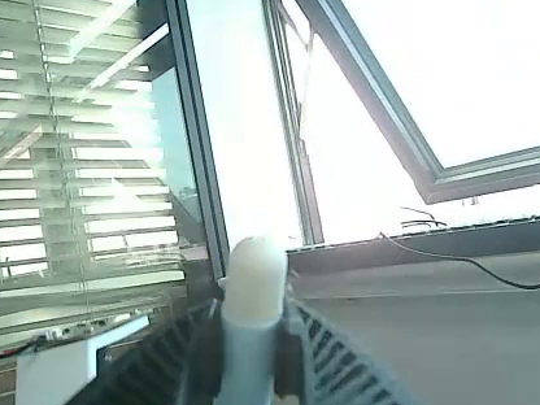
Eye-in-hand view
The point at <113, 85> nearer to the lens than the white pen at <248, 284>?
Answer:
no
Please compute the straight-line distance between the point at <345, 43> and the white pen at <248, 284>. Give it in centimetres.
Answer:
It comes to 97.4cm.
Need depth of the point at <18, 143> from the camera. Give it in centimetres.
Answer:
Somewhere near 73.7cm.
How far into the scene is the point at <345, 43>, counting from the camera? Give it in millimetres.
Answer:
Maybe 1038mm.
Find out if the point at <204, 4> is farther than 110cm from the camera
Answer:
no
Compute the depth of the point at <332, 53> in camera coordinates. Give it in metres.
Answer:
Roughly 1.060m from the viewpoint.
